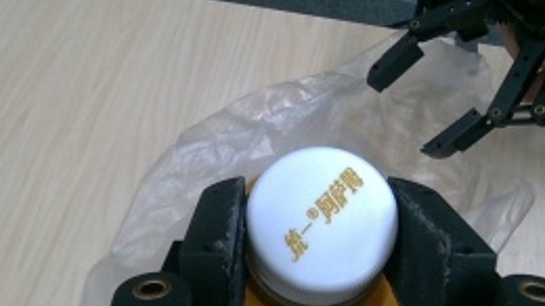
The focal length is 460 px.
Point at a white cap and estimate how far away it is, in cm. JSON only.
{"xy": [321, 208], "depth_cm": 9.1}
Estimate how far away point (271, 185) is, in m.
0.09
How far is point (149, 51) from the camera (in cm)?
45.7
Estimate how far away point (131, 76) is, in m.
0.45
